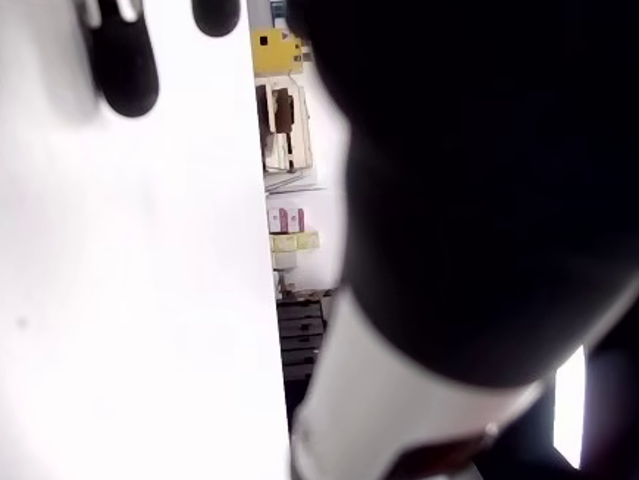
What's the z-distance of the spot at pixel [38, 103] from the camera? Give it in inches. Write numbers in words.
three inches

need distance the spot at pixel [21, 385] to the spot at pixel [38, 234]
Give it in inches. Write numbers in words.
one inch

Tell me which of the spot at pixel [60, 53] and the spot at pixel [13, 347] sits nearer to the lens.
the spot at pixel [13, 347]

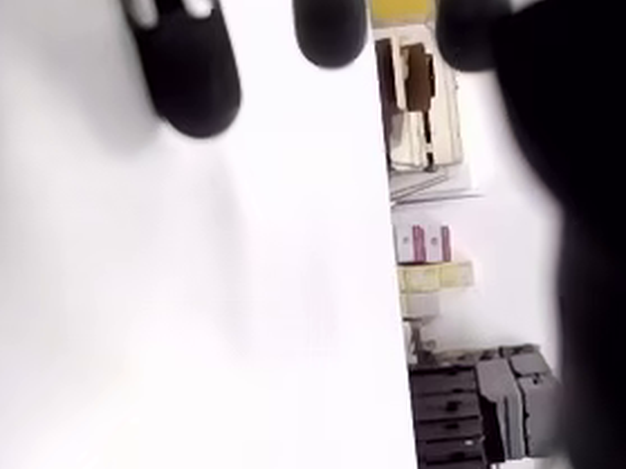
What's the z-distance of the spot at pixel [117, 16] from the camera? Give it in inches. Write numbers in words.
four inches

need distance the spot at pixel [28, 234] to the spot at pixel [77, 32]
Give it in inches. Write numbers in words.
one inch

